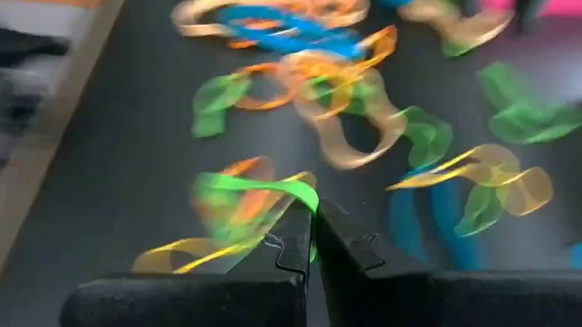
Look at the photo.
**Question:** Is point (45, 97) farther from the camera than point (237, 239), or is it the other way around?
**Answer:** Point (45, 97)

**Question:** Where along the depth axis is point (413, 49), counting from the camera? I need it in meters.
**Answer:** Approximately 0.346 metres

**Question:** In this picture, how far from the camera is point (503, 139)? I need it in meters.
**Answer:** Approximately 0.302 metres

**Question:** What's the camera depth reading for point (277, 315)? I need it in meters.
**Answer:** Approximately 0.035 metres

